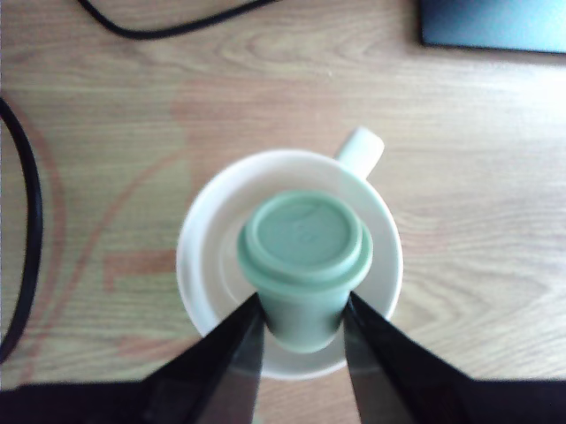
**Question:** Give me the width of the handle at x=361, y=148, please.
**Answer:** around 1.6cm

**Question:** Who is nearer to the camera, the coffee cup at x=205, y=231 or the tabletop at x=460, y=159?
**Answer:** the coffee cup

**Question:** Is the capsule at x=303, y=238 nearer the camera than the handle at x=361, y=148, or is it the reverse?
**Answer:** the capsule

